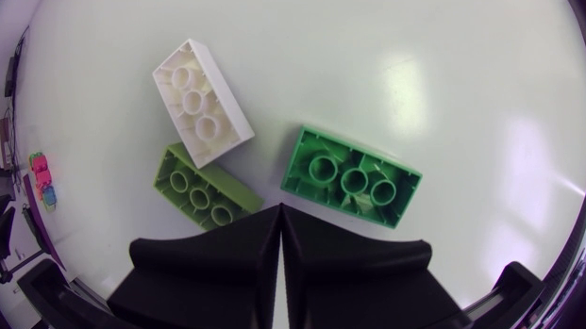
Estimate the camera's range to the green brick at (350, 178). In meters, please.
0.108 m
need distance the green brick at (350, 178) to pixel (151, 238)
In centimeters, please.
17.7 cm
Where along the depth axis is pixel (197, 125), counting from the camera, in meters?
0.101 m
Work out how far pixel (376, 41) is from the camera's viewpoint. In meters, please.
0.097 m
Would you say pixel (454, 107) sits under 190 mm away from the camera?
yes
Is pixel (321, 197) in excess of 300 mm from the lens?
no
